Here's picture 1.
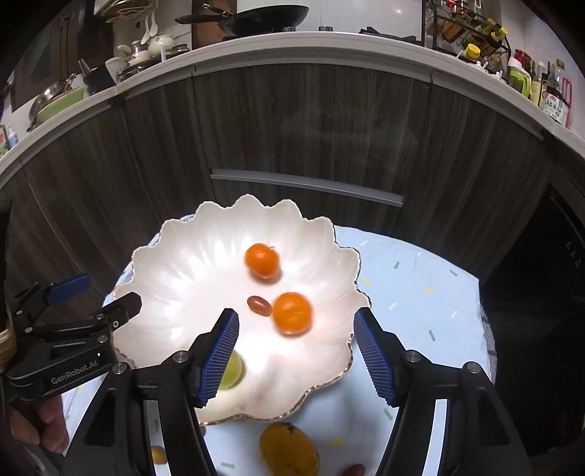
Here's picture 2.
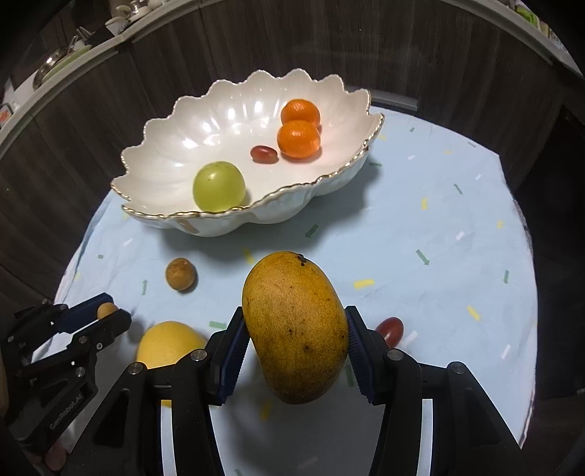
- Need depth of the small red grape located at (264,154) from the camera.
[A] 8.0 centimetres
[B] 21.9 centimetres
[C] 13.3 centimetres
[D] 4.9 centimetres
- B
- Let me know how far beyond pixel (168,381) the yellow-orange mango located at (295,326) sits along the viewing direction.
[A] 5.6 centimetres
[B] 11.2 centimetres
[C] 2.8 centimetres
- C
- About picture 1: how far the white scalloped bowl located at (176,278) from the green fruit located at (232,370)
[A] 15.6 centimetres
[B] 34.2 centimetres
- A
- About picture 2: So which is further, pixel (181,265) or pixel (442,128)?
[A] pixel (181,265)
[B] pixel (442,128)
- B
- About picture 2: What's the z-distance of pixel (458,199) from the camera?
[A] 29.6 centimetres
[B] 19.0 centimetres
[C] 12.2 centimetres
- B
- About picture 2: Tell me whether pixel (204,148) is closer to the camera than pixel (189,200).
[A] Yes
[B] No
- B
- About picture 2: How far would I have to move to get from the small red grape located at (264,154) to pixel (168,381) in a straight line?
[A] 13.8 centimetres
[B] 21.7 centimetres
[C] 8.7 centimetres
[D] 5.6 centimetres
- B
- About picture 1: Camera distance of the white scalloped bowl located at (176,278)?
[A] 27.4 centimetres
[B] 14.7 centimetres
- A
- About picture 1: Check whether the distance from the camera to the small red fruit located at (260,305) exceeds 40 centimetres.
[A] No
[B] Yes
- A
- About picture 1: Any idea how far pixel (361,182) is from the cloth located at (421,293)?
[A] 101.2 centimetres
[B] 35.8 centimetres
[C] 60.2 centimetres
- B
